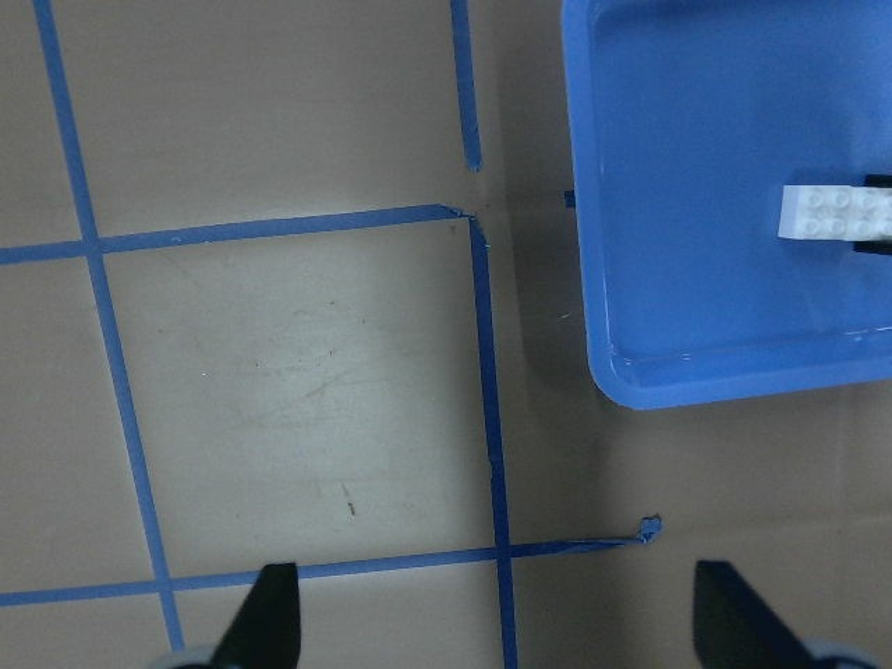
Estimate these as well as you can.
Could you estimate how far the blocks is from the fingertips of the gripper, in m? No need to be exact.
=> 0.34
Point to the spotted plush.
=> Spotted plush not visible
